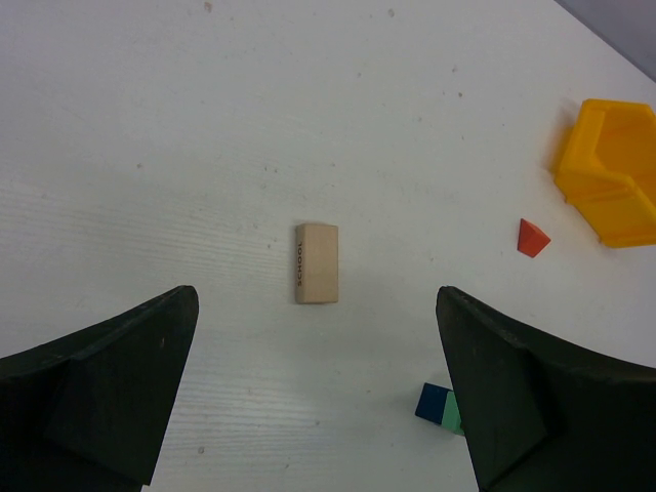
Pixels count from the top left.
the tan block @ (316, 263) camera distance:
29.8 centimeters.
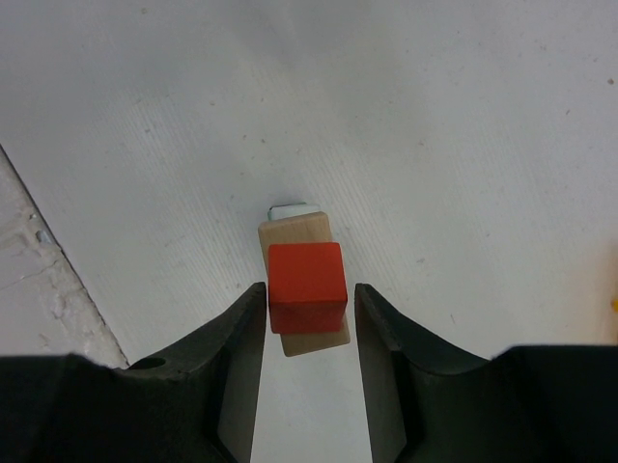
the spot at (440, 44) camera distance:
32.1 centimeters.
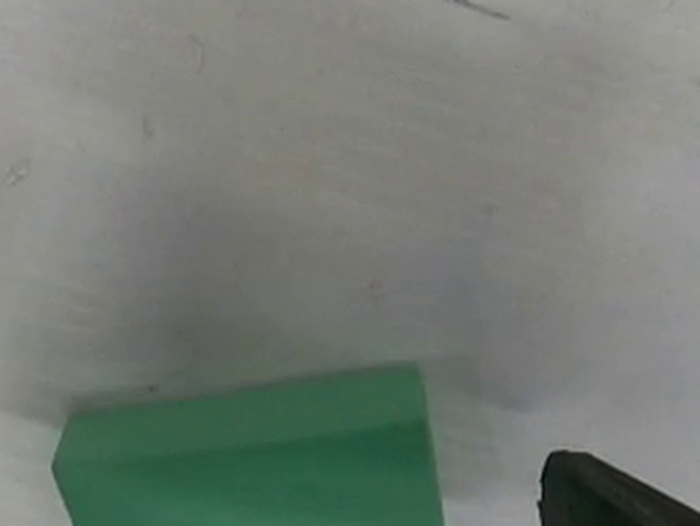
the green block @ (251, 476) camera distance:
15.0 centimeters.
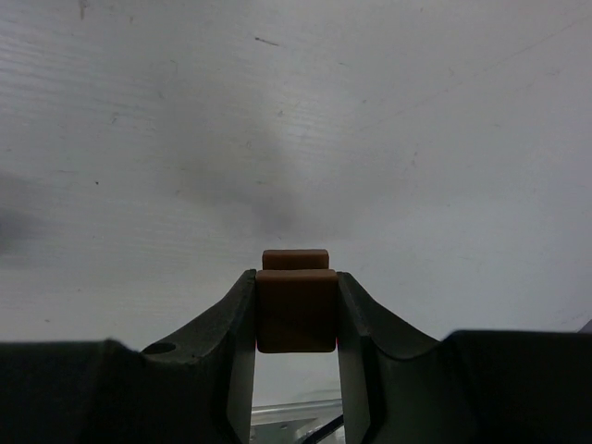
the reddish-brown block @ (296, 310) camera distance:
12.8 centimeters.
